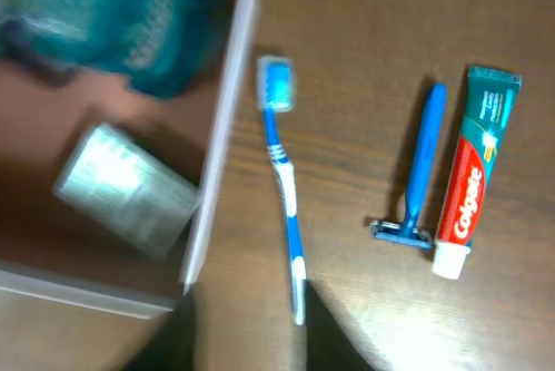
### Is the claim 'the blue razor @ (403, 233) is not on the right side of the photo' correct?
no

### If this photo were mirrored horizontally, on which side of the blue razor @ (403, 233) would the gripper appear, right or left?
right

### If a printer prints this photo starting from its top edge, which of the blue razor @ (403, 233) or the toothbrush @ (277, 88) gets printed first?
the toothbrush

